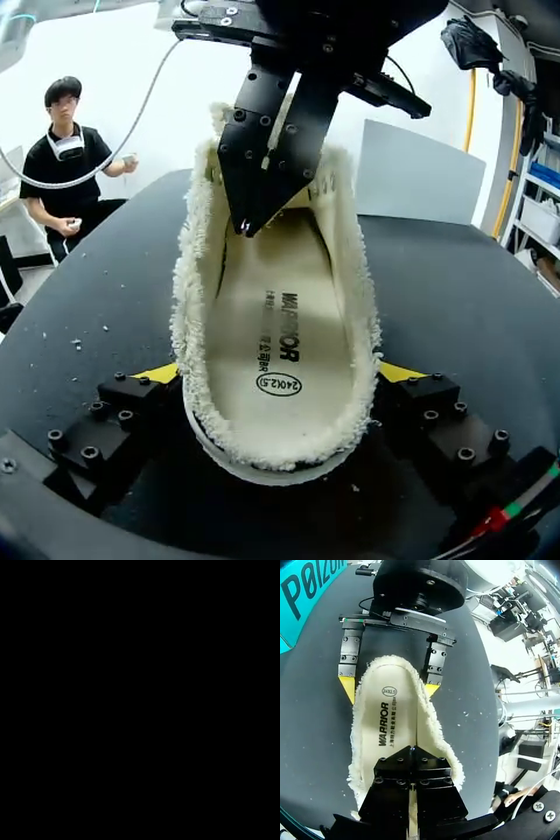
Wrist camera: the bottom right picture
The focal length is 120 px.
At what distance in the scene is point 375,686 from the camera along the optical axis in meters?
0.131

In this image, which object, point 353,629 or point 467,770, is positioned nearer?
point 353,629

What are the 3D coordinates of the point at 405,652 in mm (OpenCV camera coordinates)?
(-22, -76, 186)

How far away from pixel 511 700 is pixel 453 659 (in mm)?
1077

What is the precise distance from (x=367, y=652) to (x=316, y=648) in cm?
9.0

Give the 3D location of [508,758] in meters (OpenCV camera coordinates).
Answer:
(1.369, 0.855, 1.354)

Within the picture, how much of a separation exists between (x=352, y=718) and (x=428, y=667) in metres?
0.117

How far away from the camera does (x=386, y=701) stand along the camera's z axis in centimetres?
13.6

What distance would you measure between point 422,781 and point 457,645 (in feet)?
0.807

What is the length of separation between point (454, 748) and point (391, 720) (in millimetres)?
122

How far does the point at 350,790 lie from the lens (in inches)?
4.77

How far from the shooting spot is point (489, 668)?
10.43 inches

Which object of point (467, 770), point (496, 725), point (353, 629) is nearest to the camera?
point (353, 629)

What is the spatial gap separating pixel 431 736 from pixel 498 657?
2051mm

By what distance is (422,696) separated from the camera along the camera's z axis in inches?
5.28

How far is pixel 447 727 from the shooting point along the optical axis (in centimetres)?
19.3

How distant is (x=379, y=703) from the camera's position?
0.436ft

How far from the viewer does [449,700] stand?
0.660 feet

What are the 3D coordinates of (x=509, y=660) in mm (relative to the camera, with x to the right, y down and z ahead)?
(1668, -734, 1759)

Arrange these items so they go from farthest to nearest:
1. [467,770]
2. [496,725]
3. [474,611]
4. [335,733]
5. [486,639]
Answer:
[486,639] → [474,611] → [496,725] → [467,770] → [335,733]

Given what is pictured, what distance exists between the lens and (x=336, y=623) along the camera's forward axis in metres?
0.147

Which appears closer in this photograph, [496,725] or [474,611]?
[496,725]

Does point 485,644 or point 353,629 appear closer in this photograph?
point 353,629
